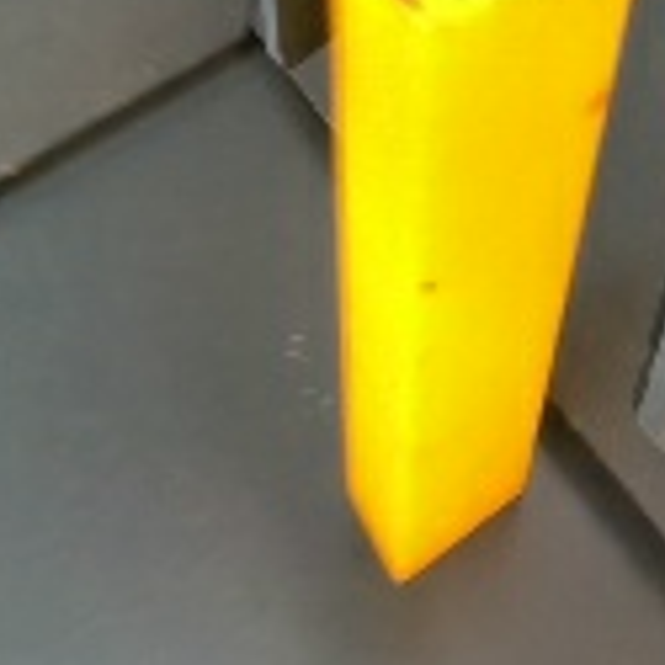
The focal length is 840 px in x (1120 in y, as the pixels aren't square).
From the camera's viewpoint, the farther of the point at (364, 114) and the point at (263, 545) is the point at (263, 545).
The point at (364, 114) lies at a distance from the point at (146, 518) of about 0.14 metres.
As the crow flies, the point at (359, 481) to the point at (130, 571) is 0.07 metres.
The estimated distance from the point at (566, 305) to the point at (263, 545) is 0.11 metres.
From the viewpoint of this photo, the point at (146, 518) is 0.26 metres away.
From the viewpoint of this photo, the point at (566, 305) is 0.26 metres away.
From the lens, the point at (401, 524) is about 0.23 metres away.
